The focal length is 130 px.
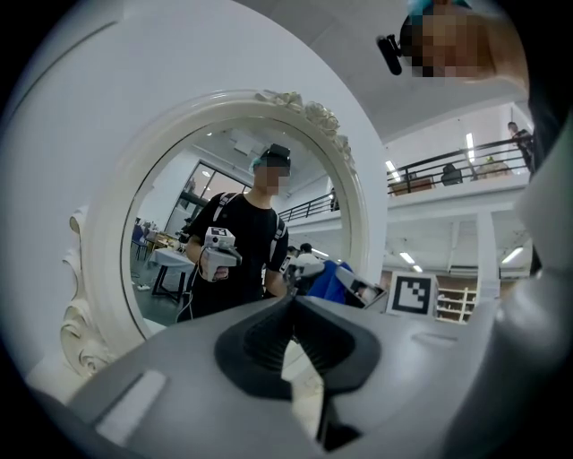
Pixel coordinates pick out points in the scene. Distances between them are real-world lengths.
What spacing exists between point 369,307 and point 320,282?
5.31 inches

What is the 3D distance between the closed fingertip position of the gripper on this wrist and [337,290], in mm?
196

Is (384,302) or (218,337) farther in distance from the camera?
(384,302)

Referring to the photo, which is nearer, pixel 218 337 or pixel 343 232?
pixel 218 337

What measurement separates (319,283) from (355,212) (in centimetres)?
22.4

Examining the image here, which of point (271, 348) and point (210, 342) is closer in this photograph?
point (210, 342)

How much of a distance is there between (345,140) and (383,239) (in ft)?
1.642

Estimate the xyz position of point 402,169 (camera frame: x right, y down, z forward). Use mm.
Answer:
(2587, -1386, 2469)

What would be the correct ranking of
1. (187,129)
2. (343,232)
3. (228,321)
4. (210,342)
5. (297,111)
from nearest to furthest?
(210,342), (228,321), (187,129), (297,111), (343,232)

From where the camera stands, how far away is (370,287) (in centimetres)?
20.1

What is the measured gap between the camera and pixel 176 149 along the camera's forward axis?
0.181 metres

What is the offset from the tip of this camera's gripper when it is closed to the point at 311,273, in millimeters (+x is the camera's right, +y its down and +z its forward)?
(43, 58, 219)

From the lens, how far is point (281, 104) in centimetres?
23.2

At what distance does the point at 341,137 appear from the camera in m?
0.304

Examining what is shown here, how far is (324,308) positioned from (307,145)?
0.368 meters

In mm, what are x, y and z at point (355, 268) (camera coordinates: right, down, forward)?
(191, 114, 369)

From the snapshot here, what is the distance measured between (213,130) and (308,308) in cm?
32.7

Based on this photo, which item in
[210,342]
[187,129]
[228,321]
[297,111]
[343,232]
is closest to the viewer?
[210,342]

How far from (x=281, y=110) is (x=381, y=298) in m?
0.408

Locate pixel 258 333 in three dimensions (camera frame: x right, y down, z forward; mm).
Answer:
(-18, 59, 65)

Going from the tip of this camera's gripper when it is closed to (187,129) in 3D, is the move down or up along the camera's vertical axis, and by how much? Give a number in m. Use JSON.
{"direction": "up", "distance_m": 0.225}

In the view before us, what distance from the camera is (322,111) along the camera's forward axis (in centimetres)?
26.8

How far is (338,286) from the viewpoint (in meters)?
0.267

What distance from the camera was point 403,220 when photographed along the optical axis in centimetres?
213.2

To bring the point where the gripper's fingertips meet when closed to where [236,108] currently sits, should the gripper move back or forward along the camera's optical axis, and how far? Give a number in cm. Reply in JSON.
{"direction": "forward", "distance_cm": 8.6}

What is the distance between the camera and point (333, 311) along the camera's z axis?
0.077 metres

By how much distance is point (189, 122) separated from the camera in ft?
0.522
